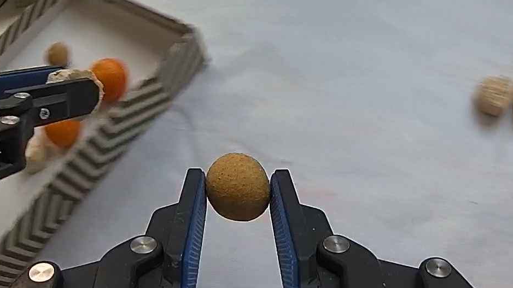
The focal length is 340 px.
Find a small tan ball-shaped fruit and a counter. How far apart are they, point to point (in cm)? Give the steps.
Small tan ball-shaped fruit: pixel (237, 187), depth ≈ 11.1 cm
Counter: pixel (338, 34), depth ≈ 24.6 cm
Offset across the image ≈ 11.1 cm
Depth offset = 24.6 − 11.1 = 13.5 cm
Straight-line distance = √(offset across the image² + depth offset²) = √(11.1² + 13.5²) = 17.5 cm
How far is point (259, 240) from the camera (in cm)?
17.5
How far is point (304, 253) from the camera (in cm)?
7.3
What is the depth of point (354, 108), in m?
0.208
